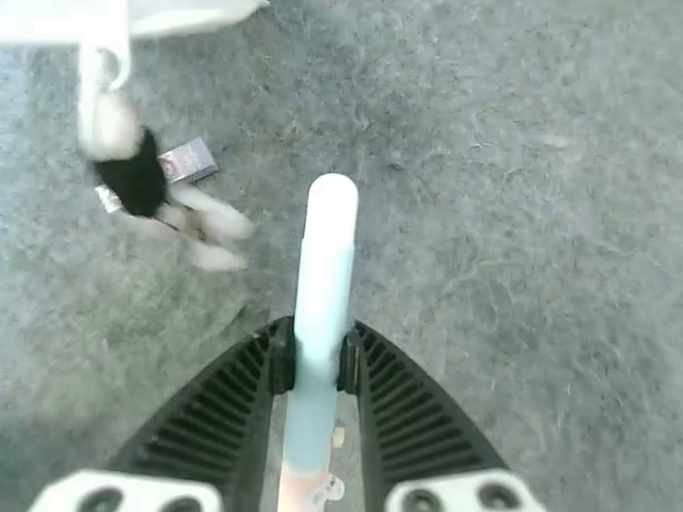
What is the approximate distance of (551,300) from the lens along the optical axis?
287mm

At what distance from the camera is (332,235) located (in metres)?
0.123

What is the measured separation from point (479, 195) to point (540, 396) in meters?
0.122

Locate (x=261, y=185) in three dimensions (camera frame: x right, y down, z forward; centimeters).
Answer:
(-5.2, -4.1, 27.9)

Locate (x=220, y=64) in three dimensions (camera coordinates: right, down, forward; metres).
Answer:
(-0.078, -0.114, 0.286)

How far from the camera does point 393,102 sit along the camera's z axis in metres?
0.294

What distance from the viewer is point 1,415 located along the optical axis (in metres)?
0.251

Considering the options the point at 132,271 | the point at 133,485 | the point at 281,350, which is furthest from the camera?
the point at 132,271

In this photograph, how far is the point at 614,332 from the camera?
0.945ft

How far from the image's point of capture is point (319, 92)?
29.0 centimetres

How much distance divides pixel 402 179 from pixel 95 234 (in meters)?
0.176

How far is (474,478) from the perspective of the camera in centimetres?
7.9

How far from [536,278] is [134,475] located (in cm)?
25.7

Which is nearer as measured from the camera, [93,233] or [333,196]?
[333,196]

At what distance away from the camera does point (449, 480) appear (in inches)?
3.08

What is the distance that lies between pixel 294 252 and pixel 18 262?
14.8 cm

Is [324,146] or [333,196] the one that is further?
[324,146]
